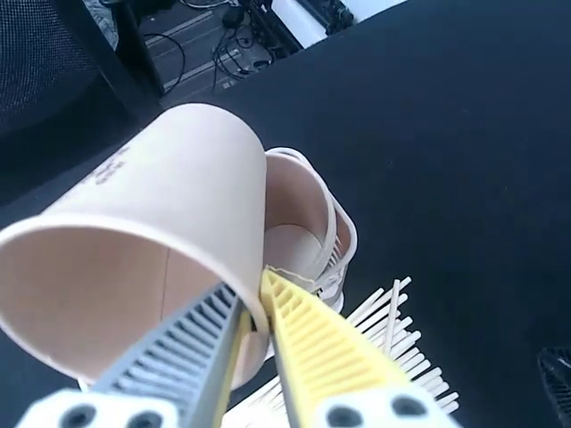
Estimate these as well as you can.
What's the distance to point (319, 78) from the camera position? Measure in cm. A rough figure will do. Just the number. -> 43
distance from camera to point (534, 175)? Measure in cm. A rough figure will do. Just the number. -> 36
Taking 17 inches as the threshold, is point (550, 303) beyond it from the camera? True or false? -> False
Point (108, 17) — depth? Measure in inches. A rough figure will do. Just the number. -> 24
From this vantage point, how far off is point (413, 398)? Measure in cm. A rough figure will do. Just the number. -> 7
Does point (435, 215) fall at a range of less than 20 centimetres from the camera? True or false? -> False
